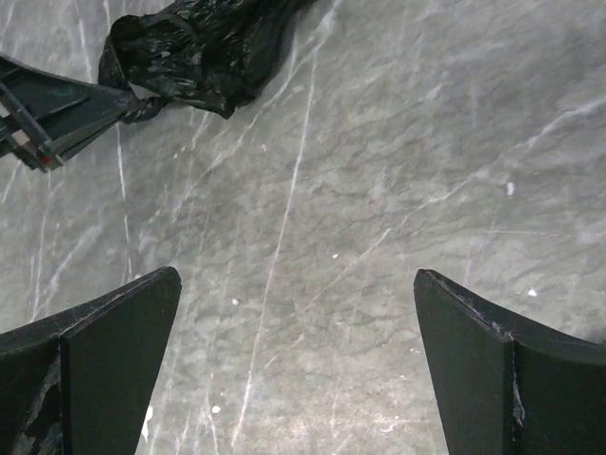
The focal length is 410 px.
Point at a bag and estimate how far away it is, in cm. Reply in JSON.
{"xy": [200, 52], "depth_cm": 32.6}
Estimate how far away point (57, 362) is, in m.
0.080
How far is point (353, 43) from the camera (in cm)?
31.2
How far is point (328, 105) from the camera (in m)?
0.319
